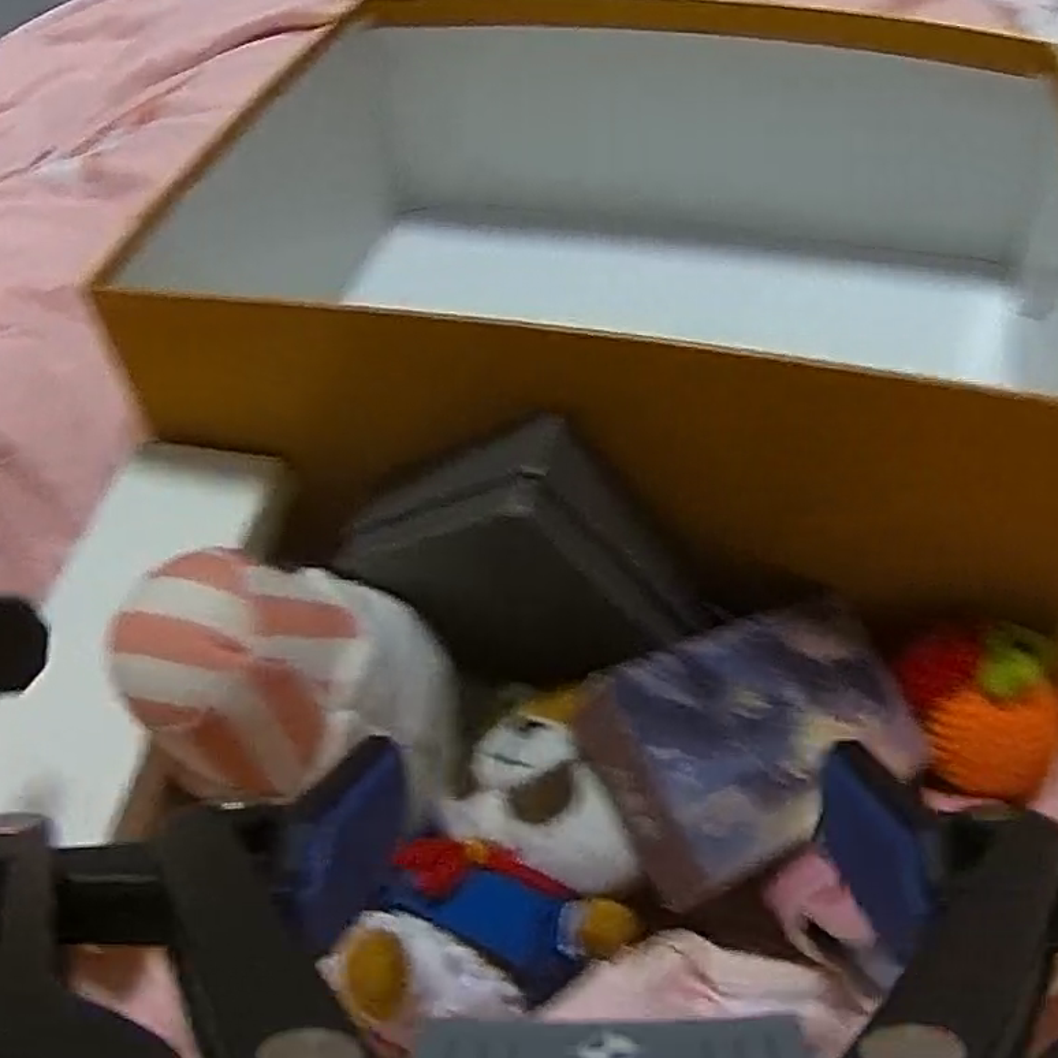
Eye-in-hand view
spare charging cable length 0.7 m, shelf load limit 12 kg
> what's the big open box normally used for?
It's used for storing or carrying things.
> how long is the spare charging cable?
0.7 m
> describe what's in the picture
A gripper is over a pile of soft toys and small boxes next to a large open, empty box on pink fabric.
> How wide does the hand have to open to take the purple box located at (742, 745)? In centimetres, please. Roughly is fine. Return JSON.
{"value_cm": 7}
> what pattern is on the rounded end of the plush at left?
orange-pink and white stripes
